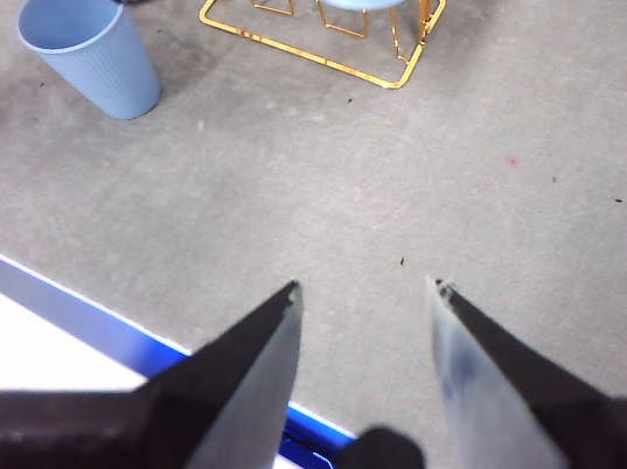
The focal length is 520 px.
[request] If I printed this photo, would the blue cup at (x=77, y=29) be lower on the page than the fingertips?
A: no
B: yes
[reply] A
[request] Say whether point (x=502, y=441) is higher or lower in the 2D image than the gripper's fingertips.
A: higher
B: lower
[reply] B
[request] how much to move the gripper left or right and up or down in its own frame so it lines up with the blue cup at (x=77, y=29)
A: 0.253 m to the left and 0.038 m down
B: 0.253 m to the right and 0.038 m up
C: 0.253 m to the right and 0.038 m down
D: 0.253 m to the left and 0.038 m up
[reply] D
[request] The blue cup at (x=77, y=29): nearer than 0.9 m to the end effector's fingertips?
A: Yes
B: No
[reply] A
